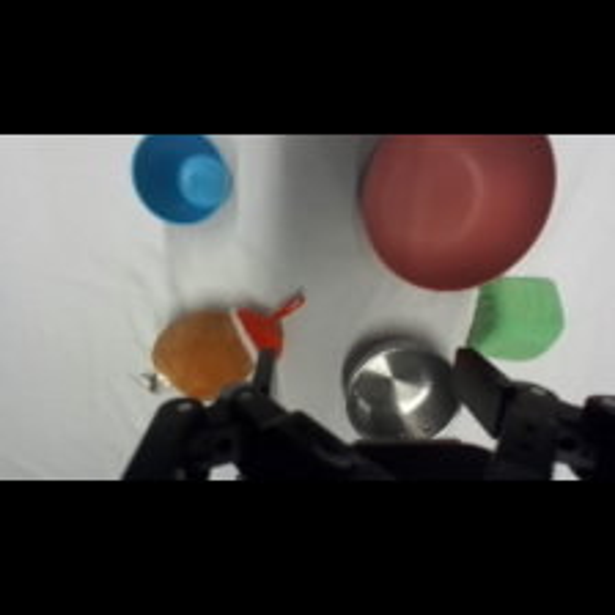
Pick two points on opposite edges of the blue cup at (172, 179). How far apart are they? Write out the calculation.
True size ≈ 9.7 cm
Edges: (133, 179), (229, 179)
Size in the image = 229 - 133 = 96 px
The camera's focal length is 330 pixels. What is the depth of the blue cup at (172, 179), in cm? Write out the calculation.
Distance = focal length · true size / size in the image = 330 · 9.7 / 96 = 33.3 cm
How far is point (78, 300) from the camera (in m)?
0.392
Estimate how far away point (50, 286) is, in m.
0.386
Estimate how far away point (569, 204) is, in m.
0.369
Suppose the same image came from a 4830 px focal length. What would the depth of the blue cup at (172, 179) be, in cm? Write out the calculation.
Distance = focal length · true size / size in the image = 4830 · 9.7 / 96 = 488.0 cm
